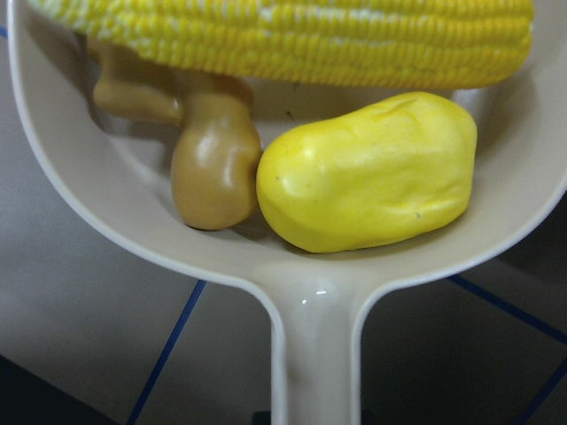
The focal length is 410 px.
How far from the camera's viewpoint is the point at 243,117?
0.560ft

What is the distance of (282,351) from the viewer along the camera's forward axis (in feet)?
0.43

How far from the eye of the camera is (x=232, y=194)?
0.536ft

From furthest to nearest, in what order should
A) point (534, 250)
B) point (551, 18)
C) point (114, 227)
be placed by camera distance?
point (534, 250)
point (551, 18)
point (114, 227)

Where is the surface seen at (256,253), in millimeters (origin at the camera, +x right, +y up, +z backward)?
(-11, -15, -163)

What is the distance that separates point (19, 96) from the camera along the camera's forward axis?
138 millimetres

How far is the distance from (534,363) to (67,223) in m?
0.56

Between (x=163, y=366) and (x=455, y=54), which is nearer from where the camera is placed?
(x=455, y=54)

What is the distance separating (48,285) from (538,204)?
1.826 feet

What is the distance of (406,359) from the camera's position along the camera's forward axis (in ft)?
1.51

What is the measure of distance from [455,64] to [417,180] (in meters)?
0.05

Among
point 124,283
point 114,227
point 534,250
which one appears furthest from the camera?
point 124,283

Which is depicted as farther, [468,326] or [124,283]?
[124,283]

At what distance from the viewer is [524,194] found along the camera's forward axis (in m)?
0.15

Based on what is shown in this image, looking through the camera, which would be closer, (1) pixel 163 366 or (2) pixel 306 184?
(2) pixel 306 184

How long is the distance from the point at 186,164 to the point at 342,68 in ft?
0.23

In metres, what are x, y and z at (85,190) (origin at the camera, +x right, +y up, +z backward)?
(-0.069, 0.008, -0.144)

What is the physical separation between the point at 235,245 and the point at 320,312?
0.05 meters

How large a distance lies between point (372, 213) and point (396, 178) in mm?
16

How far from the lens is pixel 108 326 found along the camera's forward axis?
0.53 metres

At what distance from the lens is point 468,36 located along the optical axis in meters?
0.15

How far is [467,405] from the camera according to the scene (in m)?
0.45

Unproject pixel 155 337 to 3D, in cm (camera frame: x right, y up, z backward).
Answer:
(-16.1, -15.4, -51.7)
